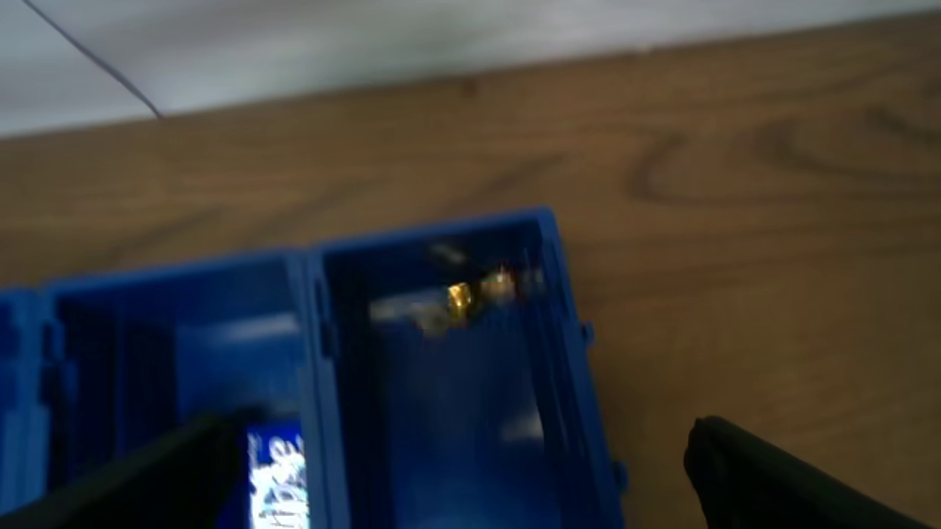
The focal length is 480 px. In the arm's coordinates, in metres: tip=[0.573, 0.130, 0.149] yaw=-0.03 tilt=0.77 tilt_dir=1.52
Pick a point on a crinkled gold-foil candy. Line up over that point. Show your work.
Crinkled gold-foil candy: pixel (466, 296)
Going straight down, the gripper lands at: (462, 409)
Offset right in the picture ≈ 0.000 m
Offset up in the picture ≈ 0.058 m
Picture right, in the arm's axes = (cos(yaw), sin(yaw)) = (cos(-0.03), sin(-0.03)) = (1.000, -0.030)
Picture up, in the arm's axes = (-sin(yaw), cos(yaw)) = (0.030, 1.000)
Move = offset right × picture right + offset up × picture up = 0.000 × (1.000, -0.030) + 0.058 × (0.030, 1.000) = (0.002, 0.058) m
Target = tip + move = (0.573, 0.130) + (0.002, 0.058) = (0.575, 0.188) m
Distance to move = √(0.002² + 0.058²) = 0.058 m
Lined up to begin with (within 0.02 m)? 0.058 ≥ 0.02, so no
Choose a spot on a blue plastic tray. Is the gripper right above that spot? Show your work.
Blue plastic tray: pixel (577, 385)
Going straight down, the gripper lands at: (462, 409)
Offset right in the picture ≈ 0.041 m
Offset up in the picture ≈ 0.010 m
Picture right, in the arm's axes = (cos(yaw), sin(yaw)) = (cos(-0.03), sin(-0.03)) = (1.000, -0.030)
Picture up, in the arm's axes = (-sin(yaw), cos(yaw)) = (0.030, 1.000)
Move = offset right × picture right + offset up × picture up = 0.041 × (1.000, -0.030) + 0.010 × (0.030, 1.000) = (0.041, 0.009) m
Target = tip + move = (0.573, 0.130) + (0.041, 0.009) = (0.614, 0.139) m
Distance to move = √(0.041² + 0.009²) = 0.042 m
Lined up (within 0.02 m)? 0.042 ≥ 0.02, so no
